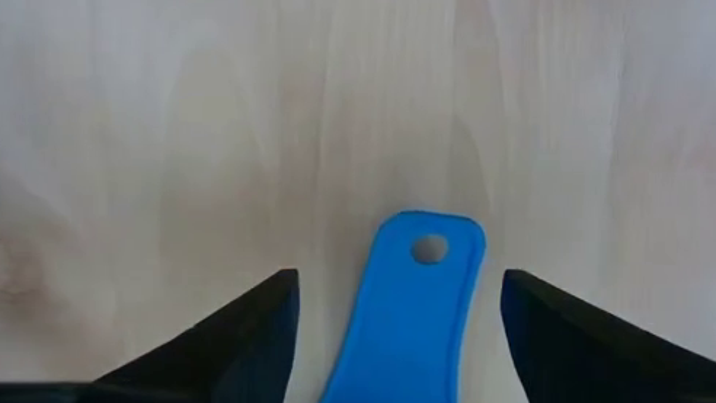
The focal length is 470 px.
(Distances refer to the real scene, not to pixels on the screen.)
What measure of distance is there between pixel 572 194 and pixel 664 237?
3.4 centimetres

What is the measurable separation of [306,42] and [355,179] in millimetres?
39

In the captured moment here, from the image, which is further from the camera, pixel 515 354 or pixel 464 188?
pixel 464 188

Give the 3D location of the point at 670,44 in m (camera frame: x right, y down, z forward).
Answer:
(0.089, -0.045, 0.134)

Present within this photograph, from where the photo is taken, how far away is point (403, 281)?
0.135m

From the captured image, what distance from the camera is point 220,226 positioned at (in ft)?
0.434

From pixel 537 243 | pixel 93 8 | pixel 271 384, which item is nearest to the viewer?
pixel 271 384

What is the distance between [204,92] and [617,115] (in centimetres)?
11.7

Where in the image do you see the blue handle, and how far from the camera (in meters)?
(427, 249), 0.136 meters

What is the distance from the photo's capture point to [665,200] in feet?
0.467

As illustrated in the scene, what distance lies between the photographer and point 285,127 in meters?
0.129

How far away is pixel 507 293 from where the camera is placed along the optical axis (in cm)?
10.3

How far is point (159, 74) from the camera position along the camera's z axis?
0.124m

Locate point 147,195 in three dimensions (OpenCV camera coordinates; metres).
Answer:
(-0.058, -0.002, 0.129)

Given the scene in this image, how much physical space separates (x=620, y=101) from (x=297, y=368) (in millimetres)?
123

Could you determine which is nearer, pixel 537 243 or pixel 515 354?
pixel 515 354

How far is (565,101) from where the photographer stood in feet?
0.441

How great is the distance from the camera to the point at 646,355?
2.60 inches
